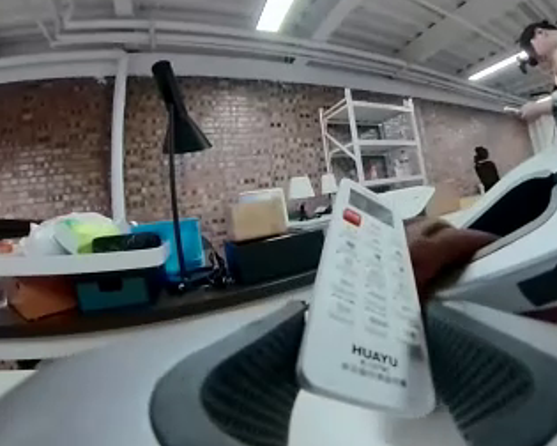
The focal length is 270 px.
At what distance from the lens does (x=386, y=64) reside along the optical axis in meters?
3.026

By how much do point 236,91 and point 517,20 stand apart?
3.887 meters

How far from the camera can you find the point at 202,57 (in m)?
2.643

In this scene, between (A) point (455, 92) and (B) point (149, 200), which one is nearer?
(B) point (149, 200)

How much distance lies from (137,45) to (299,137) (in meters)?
2.013

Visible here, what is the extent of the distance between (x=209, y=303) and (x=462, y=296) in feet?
1.492

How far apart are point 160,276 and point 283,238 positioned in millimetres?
302

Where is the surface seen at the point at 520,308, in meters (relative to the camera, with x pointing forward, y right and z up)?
(0.096, 0.111, -0.048)

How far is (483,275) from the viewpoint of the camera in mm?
106

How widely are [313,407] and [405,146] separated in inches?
135.42

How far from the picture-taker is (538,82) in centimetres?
308.8

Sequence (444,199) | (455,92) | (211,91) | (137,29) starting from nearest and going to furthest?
(444,199) → (137,29) → (211,91) → (455,92)

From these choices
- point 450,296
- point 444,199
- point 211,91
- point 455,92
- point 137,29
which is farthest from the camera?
point 455,92

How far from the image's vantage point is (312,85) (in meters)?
3.051

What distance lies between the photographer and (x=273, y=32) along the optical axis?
2350 millimetres

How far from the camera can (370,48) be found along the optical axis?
3165 millimetres

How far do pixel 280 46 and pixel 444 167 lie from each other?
3232mm

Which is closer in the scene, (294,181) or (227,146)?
(294,181)

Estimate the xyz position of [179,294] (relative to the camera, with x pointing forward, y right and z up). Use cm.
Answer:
(55.5, -19.9, -14.4)

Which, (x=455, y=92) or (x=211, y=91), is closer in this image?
(x=211, y=91)

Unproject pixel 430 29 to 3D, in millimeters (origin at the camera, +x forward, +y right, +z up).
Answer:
(2571, 1886, 2552)

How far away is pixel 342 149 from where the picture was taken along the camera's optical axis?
285.6cm

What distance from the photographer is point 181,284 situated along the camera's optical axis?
0.568 meters
